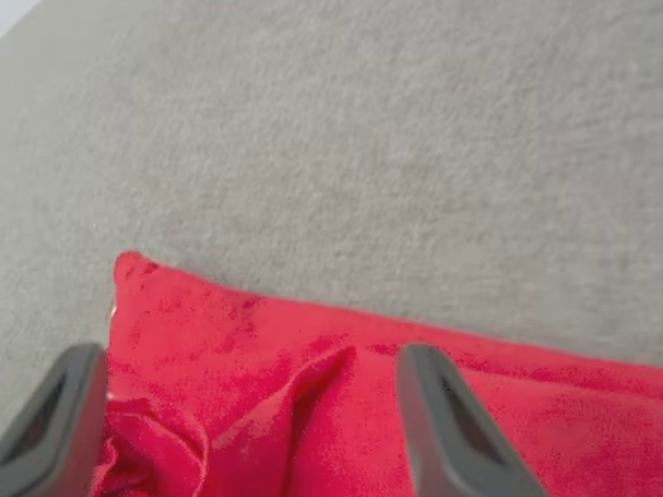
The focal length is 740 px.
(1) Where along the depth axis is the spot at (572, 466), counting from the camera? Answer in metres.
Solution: 0.13 metres
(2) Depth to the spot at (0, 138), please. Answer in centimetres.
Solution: 47 centimetres
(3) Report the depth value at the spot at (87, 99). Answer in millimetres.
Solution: 407 millimetres
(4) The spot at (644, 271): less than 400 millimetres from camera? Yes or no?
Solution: yes
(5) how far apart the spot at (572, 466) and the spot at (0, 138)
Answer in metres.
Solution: 0.44 metres
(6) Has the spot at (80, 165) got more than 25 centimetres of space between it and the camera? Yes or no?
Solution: yes
